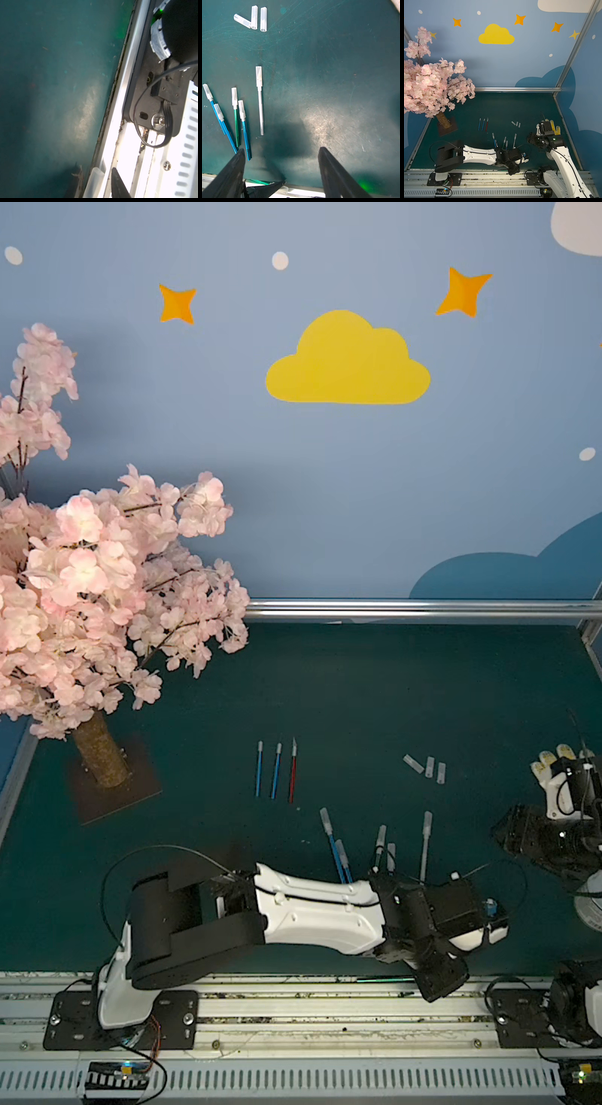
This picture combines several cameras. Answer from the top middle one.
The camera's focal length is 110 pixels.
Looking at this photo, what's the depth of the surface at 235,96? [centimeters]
24.5 cm

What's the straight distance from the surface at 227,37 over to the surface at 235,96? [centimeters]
13.2 cm

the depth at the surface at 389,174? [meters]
0.210 m

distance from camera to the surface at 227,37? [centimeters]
23.0 cm

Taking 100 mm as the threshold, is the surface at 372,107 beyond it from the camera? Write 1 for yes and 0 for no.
1

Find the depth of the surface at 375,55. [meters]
0.186 m

